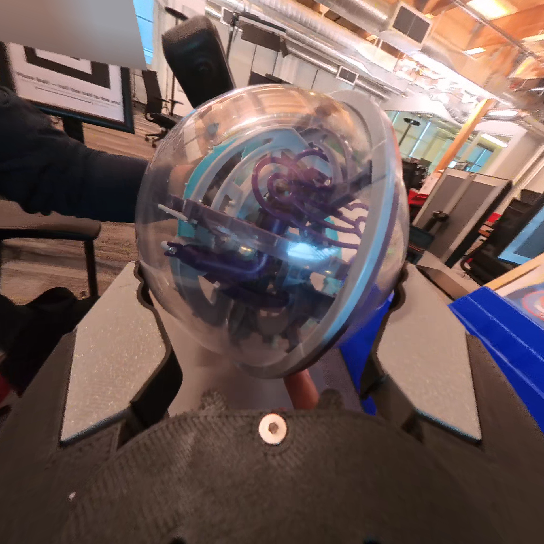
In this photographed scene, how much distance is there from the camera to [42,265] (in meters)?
1.181

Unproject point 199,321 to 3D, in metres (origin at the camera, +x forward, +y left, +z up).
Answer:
(0.104, 0.033, -0.022)

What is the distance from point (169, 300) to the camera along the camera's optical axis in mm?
106

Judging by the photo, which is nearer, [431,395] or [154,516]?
[154,516]

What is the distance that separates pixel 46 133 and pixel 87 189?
0.245 ft

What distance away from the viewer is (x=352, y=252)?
8.6cm

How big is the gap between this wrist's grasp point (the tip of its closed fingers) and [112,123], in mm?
736

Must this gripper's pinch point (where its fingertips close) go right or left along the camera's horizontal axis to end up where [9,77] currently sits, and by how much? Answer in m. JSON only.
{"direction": "left", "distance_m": 0.563}

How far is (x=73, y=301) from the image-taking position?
1.346 ft

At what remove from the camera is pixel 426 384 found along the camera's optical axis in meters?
0.063

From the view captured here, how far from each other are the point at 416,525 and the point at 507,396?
4.5 cm

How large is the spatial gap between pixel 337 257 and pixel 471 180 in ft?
3.232

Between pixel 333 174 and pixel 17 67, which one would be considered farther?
pixel 17 67

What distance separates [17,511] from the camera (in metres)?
0.042

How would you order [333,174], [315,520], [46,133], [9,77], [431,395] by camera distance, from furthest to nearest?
[9,77] → [46,133] → [333,174] → [431,395] → [315,520]

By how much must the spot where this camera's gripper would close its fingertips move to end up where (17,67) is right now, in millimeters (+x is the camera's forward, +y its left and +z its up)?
(340, 548, 428)

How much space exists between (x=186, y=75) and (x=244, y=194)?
170mm

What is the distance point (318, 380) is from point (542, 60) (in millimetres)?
6213

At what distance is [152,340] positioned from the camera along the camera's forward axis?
2.93 inches

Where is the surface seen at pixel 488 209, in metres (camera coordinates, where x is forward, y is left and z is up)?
(0.701, -0.665, 0.192)

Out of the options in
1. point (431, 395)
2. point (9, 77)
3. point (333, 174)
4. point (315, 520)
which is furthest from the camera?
point (9, 77)

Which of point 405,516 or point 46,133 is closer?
point 405,516

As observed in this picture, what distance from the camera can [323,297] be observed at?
0.089 metres

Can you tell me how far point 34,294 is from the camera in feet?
3.393

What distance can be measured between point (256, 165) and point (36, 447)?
0.104 metres

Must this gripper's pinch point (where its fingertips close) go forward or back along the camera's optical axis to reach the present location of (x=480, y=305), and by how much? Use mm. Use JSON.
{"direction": "forward", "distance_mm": 161}

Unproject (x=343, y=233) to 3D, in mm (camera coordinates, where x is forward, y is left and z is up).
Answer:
(87, -27, 15)
